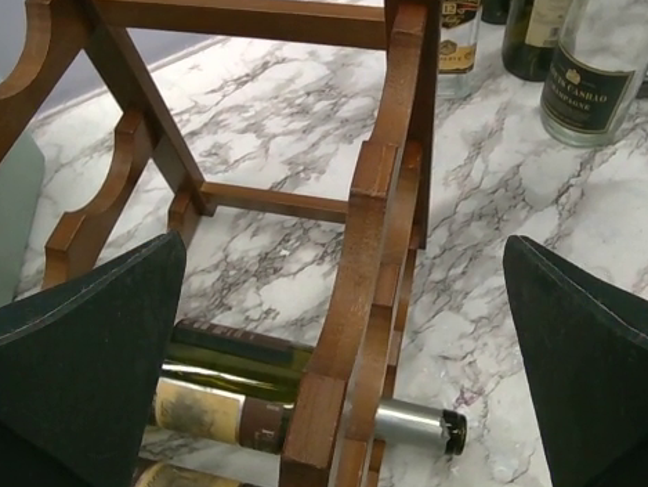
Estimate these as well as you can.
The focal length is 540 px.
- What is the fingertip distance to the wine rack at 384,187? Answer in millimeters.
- Approximately 67 mm
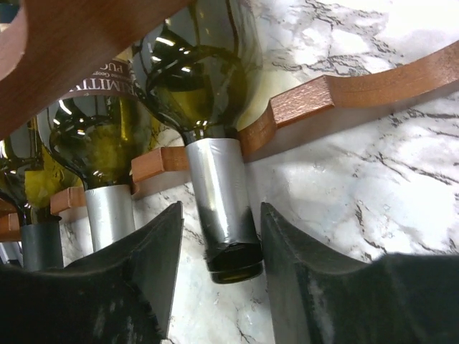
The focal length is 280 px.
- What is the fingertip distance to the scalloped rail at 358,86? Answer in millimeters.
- Approximately 89 mm
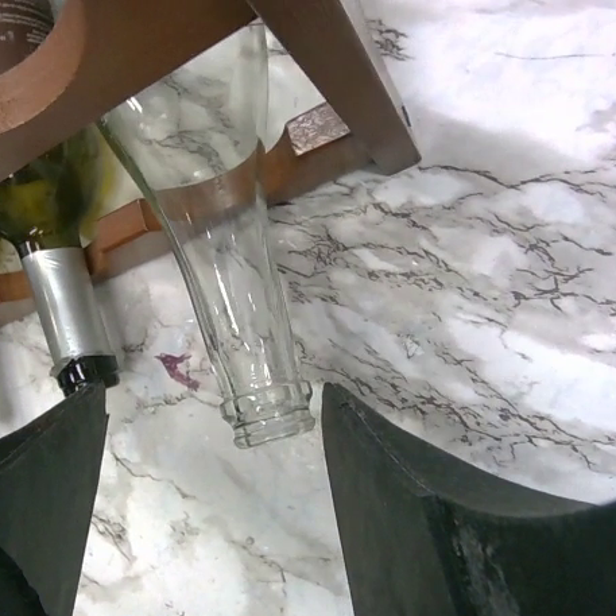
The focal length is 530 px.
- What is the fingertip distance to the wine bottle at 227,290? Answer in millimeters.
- Approximately 52 mm
